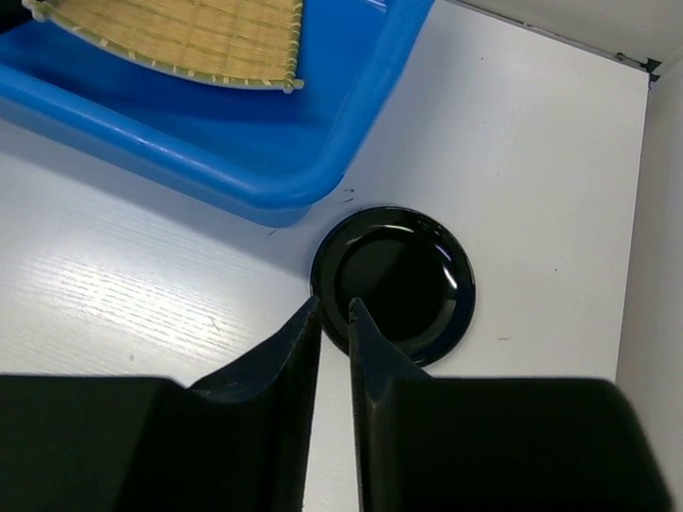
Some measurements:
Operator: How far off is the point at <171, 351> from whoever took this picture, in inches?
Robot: 13.9 inches.
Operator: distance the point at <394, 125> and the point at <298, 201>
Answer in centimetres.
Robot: 23.0 centimetres.
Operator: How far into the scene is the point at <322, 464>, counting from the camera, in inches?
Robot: 13.4 inches.
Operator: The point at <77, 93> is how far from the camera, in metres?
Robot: 0.409 metres.
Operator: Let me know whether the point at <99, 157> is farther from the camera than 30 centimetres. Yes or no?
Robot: Yes.
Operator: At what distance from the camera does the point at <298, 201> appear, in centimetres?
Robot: 25.4 centimetres.
